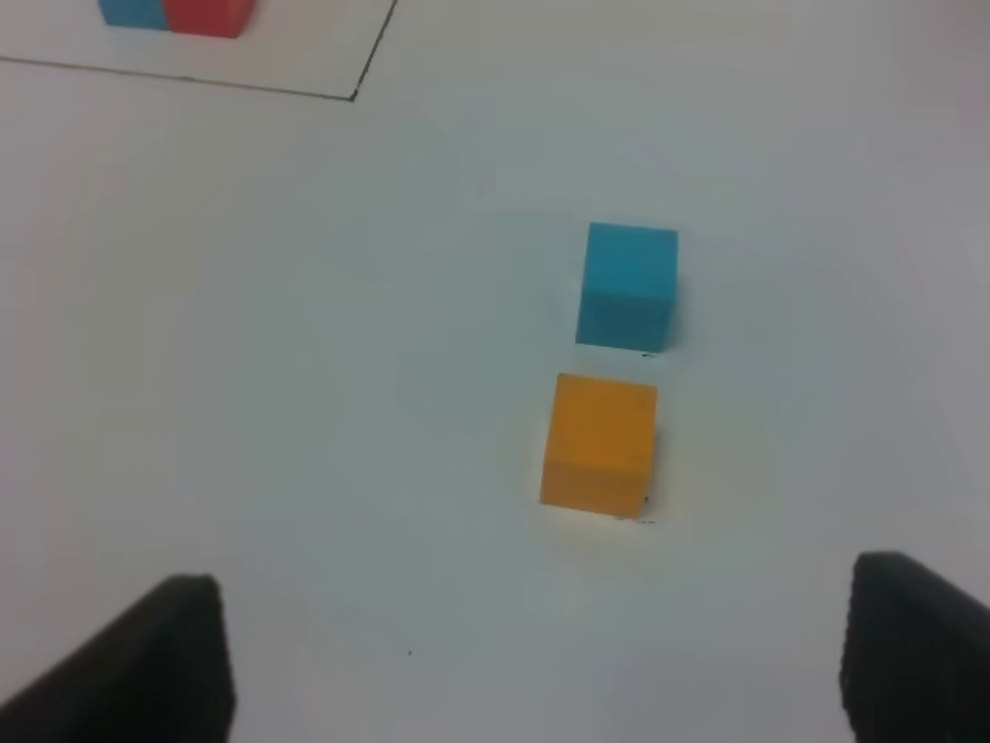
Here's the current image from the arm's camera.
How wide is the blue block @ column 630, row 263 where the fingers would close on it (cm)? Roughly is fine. 4 cm
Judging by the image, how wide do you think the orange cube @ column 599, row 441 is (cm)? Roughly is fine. 4 cm
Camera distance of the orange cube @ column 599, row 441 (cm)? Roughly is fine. 35 cm
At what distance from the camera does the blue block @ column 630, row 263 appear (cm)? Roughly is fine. 40 cm
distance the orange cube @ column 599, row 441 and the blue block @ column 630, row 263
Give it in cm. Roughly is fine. 9 cm
